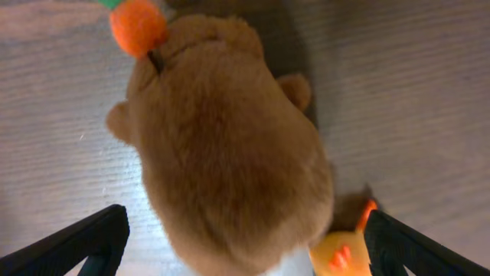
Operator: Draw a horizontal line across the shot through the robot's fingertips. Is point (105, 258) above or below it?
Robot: Point (105, 258) appears below the robot's fingertips in the shot.
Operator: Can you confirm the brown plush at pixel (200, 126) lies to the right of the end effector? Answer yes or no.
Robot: no
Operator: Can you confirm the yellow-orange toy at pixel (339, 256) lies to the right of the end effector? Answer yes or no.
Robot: yes
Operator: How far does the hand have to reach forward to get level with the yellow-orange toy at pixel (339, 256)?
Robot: I'd say 1.7 inches.
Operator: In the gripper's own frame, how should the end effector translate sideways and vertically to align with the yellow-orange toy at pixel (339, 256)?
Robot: Move 2.5 inches right and 2.6 inches down.
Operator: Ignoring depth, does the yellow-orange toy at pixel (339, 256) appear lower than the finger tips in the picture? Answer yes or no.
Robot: Yes.
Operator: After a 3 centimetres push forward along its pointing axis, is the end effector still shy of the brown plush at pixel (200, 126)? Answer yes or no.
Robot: no
